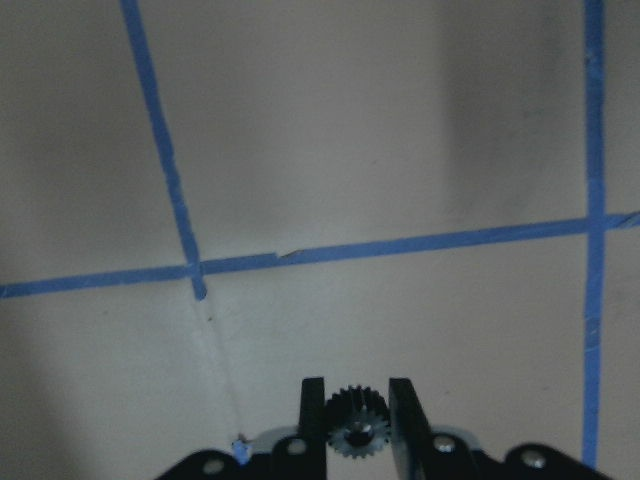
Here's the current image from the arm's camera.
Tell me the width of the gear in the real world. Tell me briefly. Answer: Width-wise, the gear comes in at 18mm.
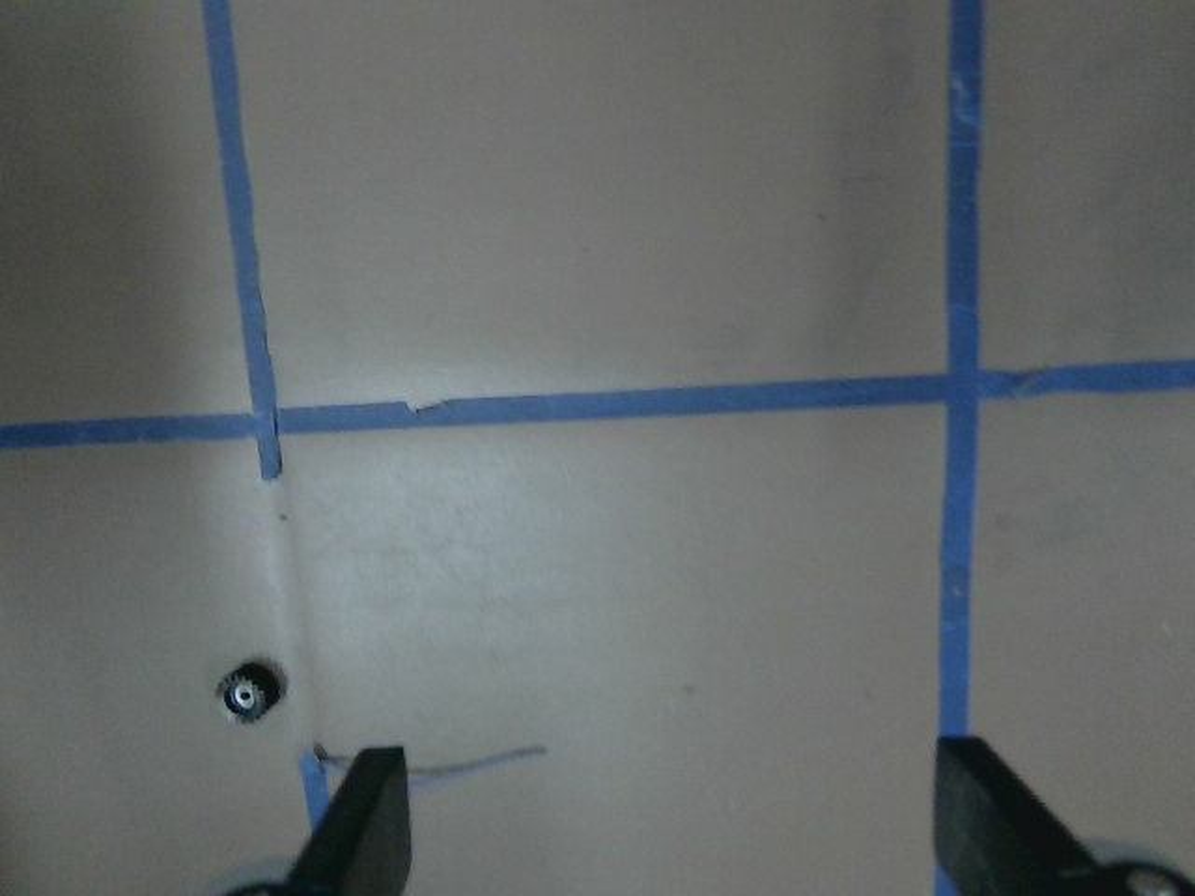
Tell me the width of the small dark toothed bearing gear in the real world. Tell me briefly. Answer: Width-wise, the small dark toothed bearing gear comes in at 25mm.
